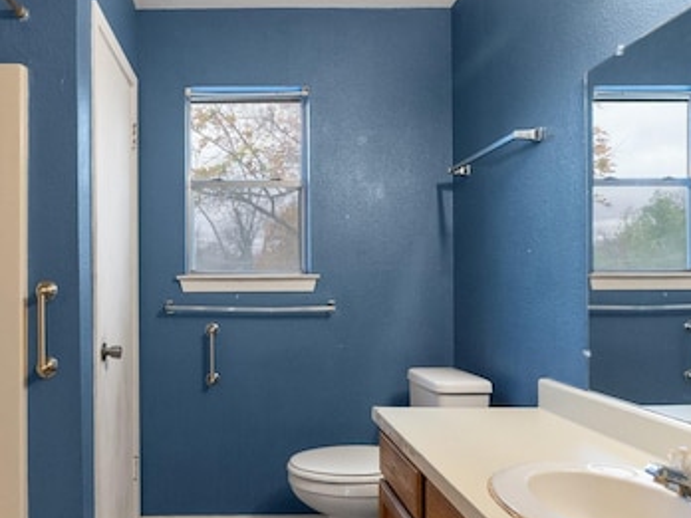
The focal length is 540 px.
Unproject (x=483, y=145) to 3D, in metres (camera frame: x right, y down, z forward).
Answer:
(0.52, -0.45, 2.37)

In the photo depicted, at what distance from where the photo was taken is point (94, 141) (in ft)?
5.48

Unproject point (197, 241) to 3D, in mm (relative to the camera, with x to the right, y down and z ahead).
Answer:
(-719, -84, 2482)

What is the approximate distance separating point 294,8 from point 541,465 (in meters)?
2.18

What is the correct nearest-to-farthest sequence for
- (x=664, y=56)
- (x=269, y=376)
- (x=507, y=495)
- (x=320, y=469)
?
1. (x=507, y=495)
2. (x=664, y=56)
3. (x=320, y=469)
4. (x=269, y=376)

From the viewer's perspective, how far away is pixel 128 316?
216 centimetres

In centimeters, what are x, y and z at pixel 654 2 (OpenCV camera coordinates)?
(72, -61, 153)

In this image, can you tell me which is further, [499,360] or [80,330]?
[499,360]

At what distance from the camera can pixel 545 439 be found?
151 centimetres

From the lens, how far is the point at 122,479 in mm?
1979

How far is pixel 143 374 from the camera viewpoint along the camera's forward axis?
232 centimetres

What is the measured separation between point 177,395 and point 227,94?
56.8 inches

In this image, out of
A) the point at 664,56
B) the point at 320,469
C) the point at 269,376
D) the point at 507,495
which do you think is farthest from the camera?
the point at 269,376

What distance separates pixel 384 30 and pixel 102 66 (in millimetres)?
1376

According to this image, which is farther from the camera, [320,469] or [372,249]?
[372,249]

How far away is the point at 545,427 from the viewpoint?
1.62 m

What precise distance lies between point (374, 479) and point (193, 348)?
38.9 inches

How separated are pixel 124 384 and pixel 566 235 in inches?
66.8

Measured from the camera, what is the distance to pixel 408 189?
8.62ft

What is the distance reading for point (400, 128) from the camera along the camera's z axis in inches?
104

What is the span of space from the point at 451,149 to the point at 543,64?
2.44ft

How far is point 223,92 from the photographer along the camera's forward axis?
252 centimetres

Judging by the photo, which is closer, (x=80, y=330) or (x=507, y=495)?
(x=507, y=495)
